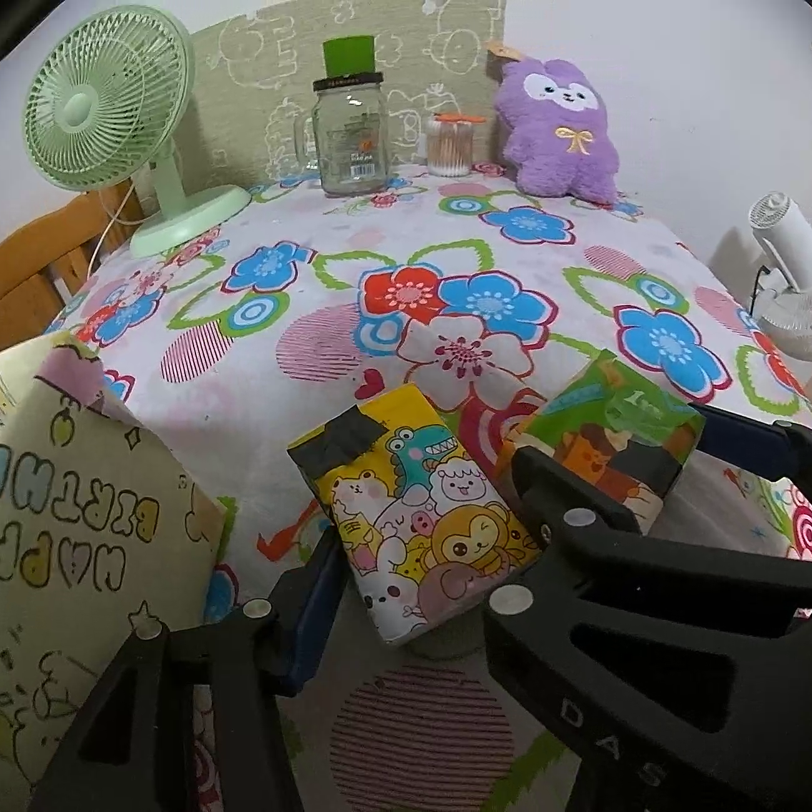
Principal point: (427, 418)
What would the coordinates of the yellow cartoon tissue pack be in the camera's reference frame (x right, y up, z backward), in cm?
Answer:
[-0.4, -2.0, -10.5]
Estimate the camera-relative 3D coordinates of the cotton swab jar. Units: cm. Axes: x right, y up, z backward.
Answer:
[1.8, 33.8, -35.1]
